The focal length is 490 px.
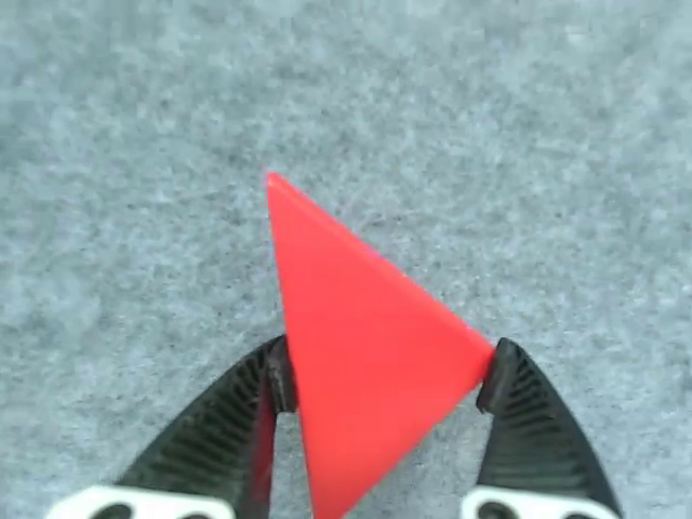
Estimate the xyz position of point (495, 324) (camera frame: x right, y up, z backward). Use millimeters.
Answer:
(42, -20, -149)

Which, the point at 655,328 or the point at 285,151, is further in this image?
the point at 655,328

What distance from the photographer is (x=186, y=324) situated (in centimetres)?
14.2

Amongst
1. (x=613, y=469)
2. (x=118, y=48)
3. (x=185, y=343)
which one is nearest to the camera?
(x=118, y=48)

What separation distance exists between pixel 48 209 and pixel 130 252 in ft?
0.077

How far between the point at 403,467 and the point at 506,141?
0.107 m

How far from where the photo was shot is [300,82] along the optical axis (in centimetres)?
12.7

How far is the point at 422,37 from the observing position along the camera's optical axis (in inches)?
4.96

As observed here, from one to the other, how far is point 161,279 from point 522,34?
118 mm

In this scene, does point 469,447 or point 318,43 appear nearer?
point 318,43

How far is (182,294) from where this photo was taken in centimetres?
14.0

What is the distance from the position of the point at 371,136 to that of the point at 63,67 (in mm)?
80

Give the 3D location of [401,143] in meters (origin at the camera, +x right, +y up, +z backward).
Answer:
(0.012, 0.032, -0.132)

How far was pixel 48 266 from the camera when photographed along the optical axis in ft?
0.442

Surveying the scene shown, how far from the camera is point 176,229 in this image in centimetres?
13.5

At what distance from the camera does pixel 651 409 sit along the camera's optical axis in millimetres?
160

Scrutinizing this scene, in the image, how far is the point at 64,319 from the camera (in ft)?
0.455

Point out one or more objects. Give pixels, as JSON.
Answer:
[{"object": "red triangle", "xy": [357, 346]}]
